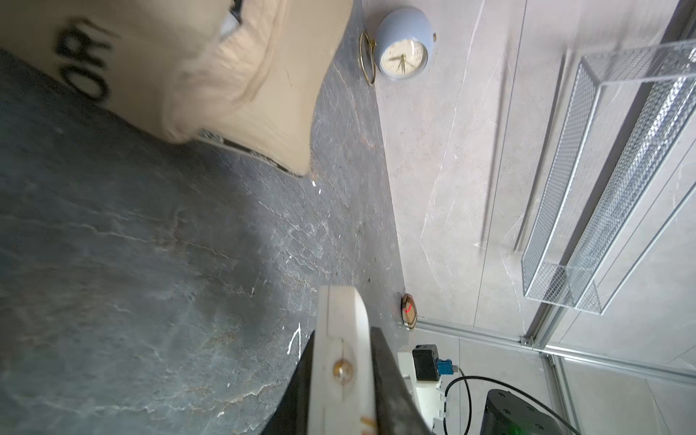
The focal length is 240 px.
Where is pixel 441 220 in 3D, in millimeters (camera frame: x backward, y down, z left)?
(-627, 34, -242)

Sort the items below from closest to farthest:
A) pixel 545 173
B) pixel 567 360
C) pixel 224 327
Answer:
pixel 224 327 → pixel 545 173 → pixel 567 360

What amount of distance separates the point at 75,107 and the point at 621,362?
1.260 m

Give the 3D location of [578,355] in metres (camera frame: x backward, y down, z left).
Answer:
(-0.787, 0.451, -0.746)

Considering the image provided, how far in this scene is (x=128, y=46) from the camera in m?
0.068

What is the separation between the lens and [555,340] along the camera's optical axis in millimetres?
804

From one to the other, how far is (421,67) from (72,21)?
1.302 ft

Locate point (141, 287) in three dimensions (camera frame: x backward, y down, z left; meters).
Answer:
(-0.110, 0.035, 0.093)

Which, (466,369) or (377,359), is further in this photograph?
(466,369)

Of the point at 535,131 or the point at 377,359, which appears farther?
the point at 535,131

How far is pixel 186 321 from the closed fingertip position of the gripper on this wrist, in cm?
9.3

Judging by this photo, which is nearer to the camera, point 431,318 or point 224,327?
point 224,327

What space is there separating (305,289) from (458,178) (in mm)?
437

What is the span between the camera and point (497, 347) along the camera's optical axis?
0.876 metres

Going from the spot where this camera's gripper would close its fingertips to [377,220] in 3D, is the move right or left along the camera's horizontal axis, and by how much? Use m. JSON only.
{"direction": "right", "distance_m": 0.058}

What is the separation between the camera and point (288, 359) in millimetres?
214

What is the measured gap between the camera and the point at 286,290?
209mm

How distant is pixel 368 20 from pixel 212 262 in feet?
1.327

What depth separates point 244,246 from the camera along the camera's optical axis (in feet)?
0.544

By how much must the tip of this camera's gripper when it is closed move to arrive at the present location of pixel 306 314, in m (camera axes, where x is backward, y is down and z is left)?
(-0.147, 0.049, 0.040)

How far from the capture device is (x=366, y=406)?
60mm

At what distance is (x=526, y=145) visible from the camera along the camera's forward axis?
45.4cm

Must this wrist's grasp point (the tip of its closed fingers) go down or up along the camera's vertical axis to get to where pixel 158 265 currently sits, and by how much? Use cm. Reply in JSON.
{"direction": "up", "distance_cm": 2.4}

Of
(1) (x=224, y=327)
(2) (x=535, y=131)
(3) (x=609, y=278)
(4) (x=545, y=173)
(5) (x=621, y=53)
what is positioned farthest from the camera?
(3) (x=609, y=278)

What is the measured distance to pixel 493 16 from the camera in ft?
1.174

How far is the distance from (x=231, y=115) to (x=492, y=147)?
0.502 metres

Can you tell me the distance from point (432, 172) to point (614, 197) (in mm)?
312
